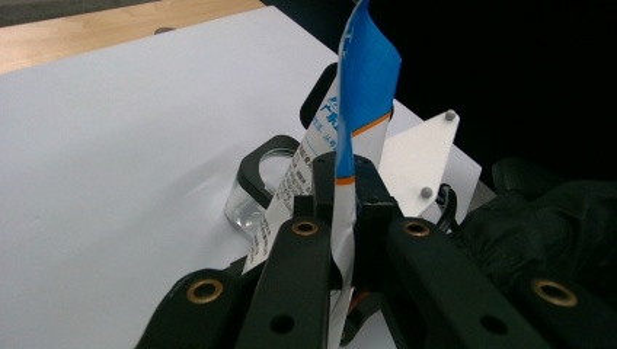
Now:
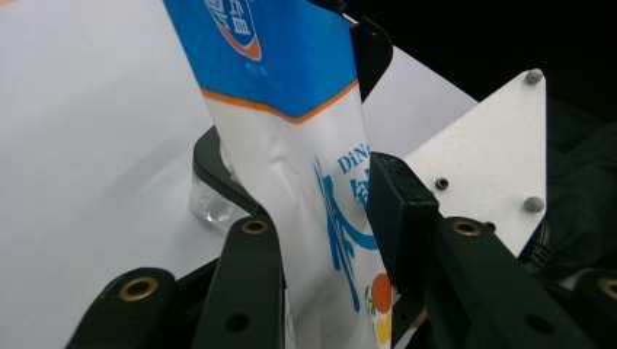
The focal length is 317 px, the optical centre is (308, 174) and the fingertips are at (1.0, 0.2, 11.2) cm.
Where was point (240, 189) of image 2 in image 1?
[270, 197]
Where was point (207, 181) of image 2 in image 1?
[247, 189]
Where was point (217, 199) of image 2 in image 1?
[248, 207]
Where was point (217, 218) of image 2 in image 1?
[245, 223]
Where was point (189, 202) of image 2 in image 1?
[224, 209]
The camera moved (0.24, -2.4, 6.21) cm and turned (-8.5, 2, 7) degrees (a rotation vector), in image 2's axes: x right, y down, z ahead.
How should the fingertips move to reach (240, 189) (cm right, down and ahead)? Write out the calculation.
Same point in image 1: (270, 197)
Lens distortion: small
Without the rotation = (270, 197) rotated by (8.5, -2, -7) degrees = (259, 155)
Parallax in y = 155 − 189 = -34 px
Pixels from centre = 155 − 174 = -19 px
Depth = (focal length × move down − pixels from centre × move ahead) ÷ parallax = (317 × (-2.4) − (-19) × 6.21) ÷ (-34) = (-760.8 − (-117.99)) ÷ (-34) = -642.81 ÷ (-34) = 18.9 cm
Right of the camera = (x − centre x) × depth ÷ focal length = (240 − 308) × 18.9 ÷ 317 = -4.1 cm
Down from the camera = (y − centre y) × depth ÷ focal length = (189 − 174) × 18.9 ÷ 317 = 0.9 cm
Offset = (right, down, depth) − fingertips = (-4.1, 0.9, 18.9) − (1.0, 0.2, 11.2) = (-5.1, 0.7, 7.7) cm
If I closed now, would that point be between the fingertips? no
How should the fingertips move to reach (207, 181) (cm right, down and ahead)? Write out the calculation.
Same point in image 1: (247, 189)
Lens distortion: small
Without the rotation = (247, 189) rotated by (8.5, -2, -7) degrees = (235, 150)
Parallax in y = 150 − 181 = -31 px
Pixels from centre = 150 − 174 = -24 px
Depth = (focal length × move down − pixels from centre × move ahead) ÷ parallax = (317 × (-2.4) − (-24) × 6.21) ÷ (-31) = (-760.8 − (-149.04)) ÷ (-31) = -611.76 ÷ (-31) = 19.7 cm
Right of the camera = (x − centre x) × depth ÷ focal length = (207 − 308) × 19.7 ÷ 317 = -6.3 cm
Down from the camera = (y − centre y) × depth ÷ focal length = (181 − 174) × 19.7 ÷ 317 = 0.4 cm
Offset = (right, down, depth) − fingertips = (-6.3, 0.4, 19.7) − (1.0, 0.2, 11.2) = (-7.3, 0.2, 8.5) cm
If I closed now, would that point be between the fingertips? no
